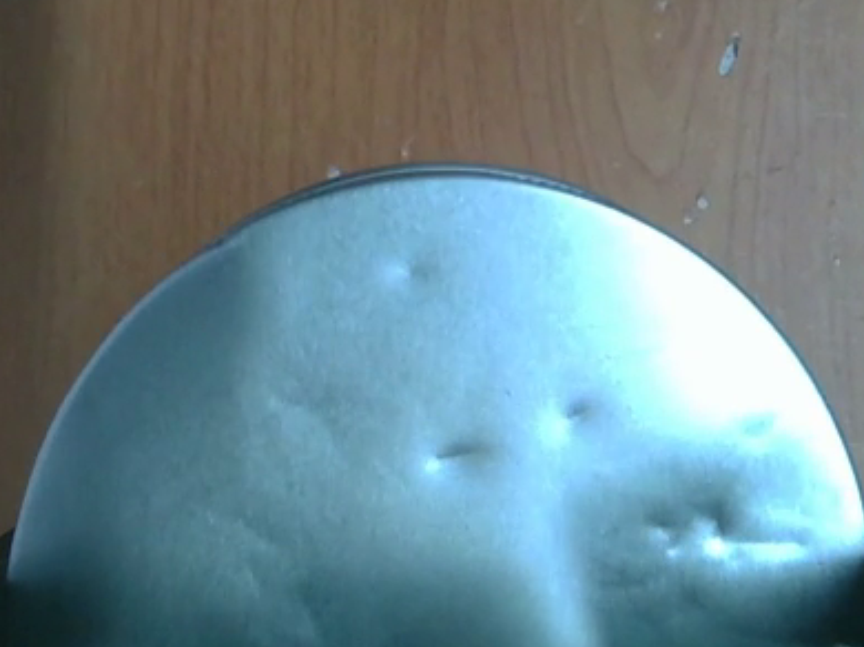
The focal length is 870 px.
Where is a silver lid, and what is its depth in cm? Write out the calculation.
Location: (446, 488)
Edges: (32, 480), (854, 480)
Span in pixels = 854 - 32 = 822 px
True span ~ 7.7 cm
Distance = focal length * true span / span in pixels = 870 * 7.7 / 822 = 8.1 cm
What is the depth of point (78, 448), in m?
0.08
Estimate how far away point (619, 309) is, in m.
0.08
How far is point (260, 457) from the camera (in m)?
0.08
